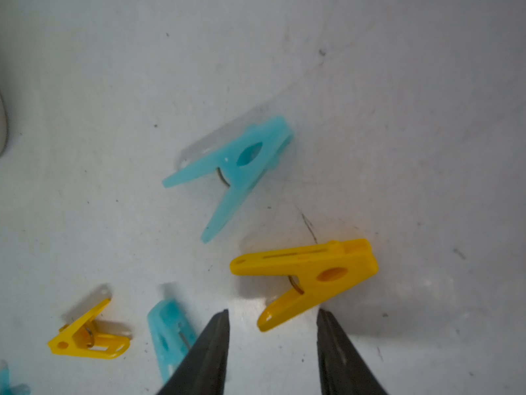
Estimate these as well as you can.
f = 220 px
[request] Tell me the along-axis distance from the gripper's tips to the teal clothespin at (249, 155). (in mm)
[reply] 17 mm
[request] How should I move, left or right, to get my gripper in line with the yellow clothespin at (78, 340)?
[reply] left
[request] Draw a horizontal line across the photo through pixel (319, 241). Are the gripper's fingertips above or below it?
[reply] below
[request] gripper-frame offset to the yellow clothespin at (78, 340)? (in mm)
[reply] left by 115 mm, down by 39 mm, forward by 17 mm
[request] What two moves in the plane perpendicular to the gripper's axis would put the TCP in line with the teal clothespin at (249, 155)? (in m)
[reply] left by 0.01 m, up by 0.06 m
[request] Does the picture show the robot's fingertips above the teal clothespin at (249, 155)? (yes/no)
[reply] no
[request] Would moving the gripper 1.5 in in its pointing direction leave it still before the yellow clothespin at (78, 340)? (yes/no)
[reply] no
